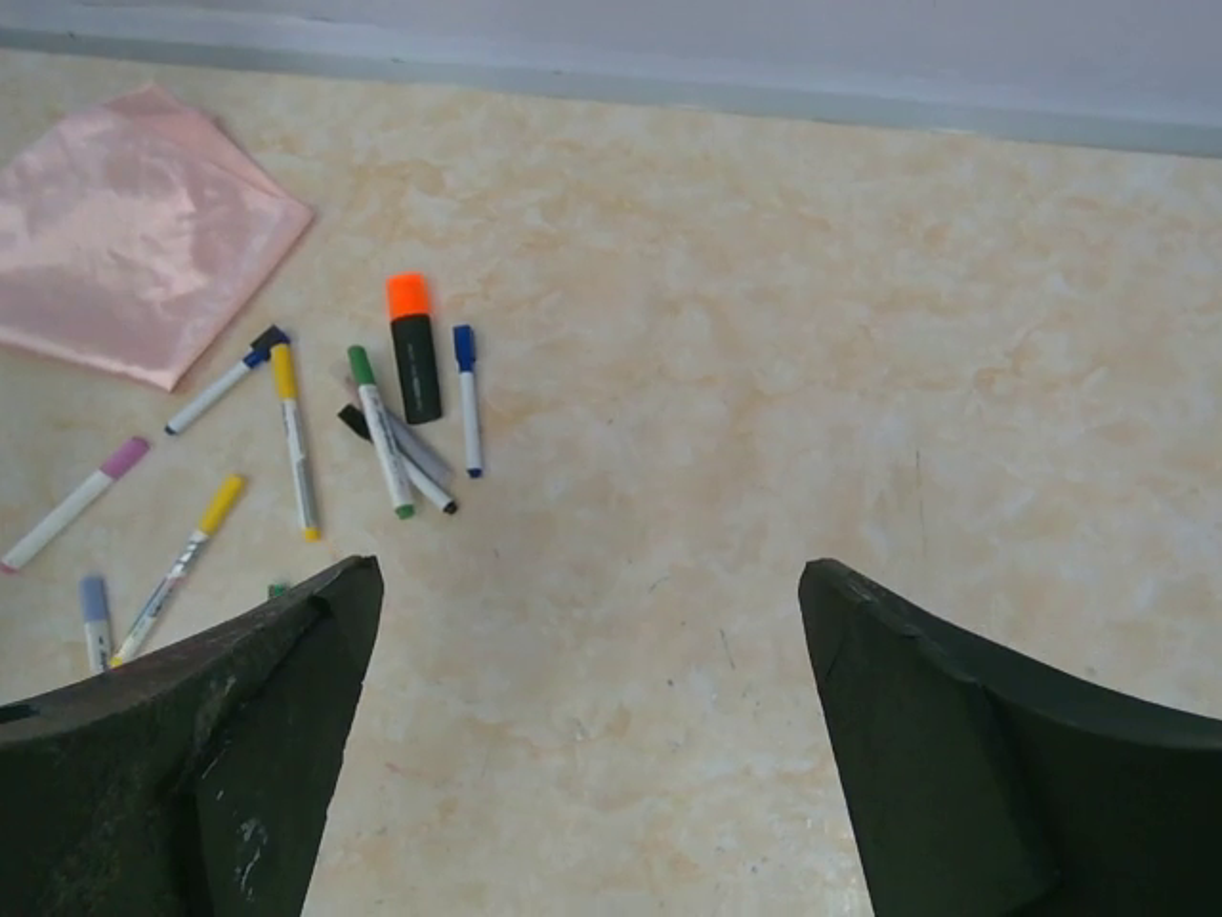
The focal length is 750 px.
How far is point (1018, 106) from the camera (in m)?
0.516
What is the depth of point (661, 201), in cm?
52.4
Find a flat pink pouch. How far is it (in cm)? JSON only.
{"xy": [144, 230], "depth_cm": 55.1}
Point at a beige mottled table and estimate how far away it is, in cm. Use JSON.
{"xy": [802, 287], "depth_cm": 49.6}
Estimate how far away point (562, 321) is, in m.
0.508
